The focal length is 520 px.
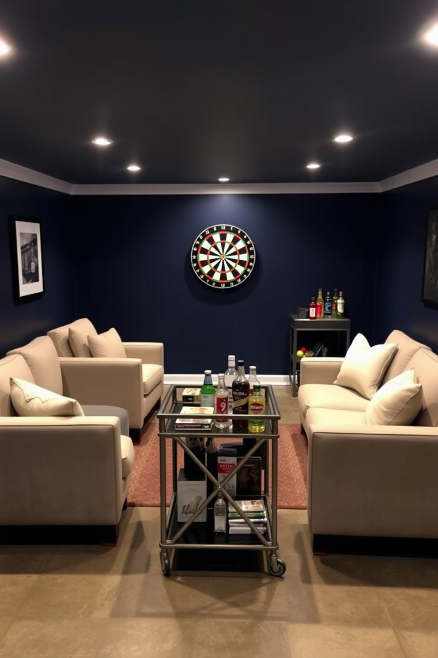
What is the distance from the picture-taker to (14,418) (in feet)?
8.81

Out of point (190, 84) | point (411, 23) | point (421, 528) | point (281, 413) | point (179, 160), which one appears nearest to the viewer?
point (411, 23)

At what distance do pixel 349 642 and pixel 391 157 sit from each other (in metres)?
3.23

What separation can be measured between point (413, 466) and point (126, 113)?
223 cm

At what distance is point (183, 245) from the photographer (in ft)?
19.1

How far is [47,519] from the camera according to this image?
8.84 ft

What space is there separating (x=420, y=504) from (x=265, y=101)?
206cm

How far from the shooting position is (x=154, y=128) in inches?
115

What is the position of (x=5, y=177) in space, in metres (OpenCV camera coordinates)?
(-1.69, -1.20, 4.11)

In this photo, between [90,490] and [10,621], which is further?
[90,490]

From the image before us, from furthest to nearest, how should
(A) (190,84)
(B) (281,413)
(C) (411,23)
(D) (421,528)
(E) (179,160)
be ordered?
(B) (281,413)
(E) (179,160)
(D) (421,528)
(A) (190,84)
(C) (411,23)

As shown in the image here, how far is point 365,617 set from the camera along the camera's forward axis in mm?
2211

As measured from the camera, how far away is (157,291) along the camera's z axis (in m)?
5.93

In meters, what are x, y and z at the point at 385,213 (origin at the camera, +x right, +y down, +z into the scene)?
(1.76, -1.22, 5.48)

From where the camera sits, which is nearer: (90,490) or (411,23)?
(411,23)

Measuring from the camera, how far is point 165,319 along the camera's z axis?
19.6 feet

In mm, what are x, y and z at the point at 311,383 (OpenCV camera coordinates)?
(783, 458, 4387)

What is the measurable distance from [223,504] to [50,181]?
378 cm

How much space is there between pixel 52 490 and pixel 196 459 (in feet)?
2.69

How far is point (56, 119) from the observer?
8.91 ft

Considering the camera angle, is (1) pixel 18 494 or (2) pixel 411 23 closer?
(2) pixel 411 23

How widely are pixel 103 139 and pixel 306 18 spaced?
1972 mm

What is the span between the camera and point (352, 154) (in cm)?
375
